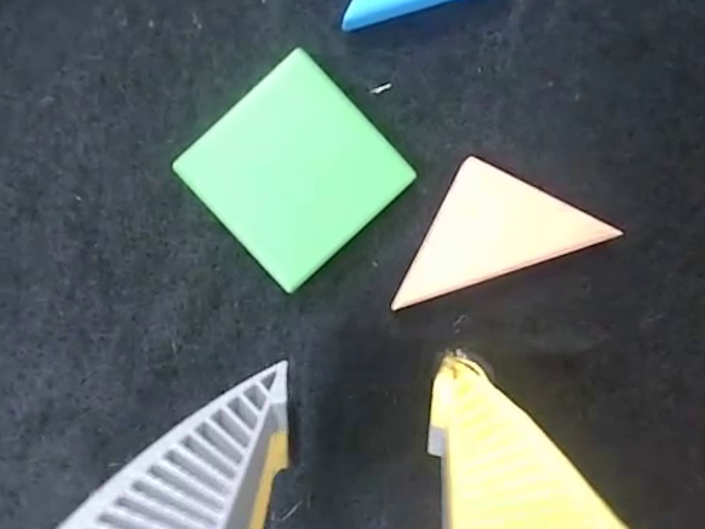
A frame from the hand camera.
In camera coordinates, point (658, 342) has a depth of 143 millimeters.
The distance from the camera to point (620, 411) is 143 millimeters.
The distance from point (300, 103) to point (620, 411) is 94 millimeters.
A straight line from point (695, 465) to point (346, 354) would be 80 millimeters long.
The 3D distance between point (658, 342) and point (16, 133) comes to 144 millimeters.
